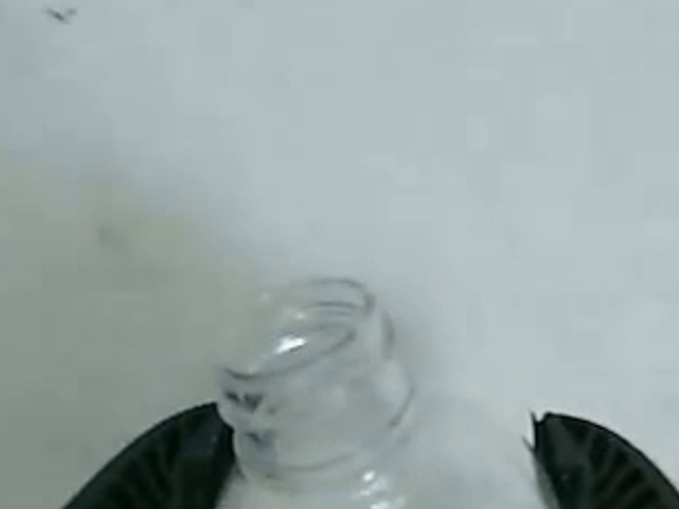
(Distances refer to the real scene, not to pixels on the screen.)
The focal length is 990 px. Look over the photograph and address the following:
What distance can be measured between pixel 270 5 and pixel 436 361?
2.21 inches

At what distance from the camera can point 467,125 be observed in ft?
0.473

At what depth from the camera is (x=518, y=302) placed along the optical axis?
149 mm

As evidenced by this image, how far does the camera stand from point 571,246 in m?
0.148

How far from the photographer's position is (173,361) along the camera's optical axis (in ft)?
0.490

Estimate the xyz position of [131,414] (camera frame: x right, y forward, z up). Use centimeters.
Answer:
(-3.1, 15.1, -2.4)

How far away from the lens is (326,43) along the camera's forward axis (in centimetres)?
14.2

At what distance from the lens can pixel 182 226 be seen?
0.479 feet

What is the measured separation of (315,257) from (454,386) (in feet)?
0.095

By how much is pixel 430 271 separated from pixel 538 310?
1.8 cm

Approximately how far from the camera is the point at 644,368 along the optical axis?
151 millimetres

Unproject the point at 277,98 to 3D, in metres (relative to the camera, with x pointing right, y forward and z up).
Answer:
(-0.009, 0.143, 0.022)

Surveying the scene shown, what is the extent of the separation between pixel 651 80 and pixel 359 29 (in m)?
0.043

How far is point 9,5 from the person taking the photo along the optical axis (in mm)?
140

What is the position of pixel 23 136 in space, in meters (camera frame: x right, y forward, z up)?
(-0.043, 0.143, 0.016)

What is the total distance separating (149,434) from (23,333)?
0.034 m

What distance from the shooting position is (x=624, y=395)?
152 mm
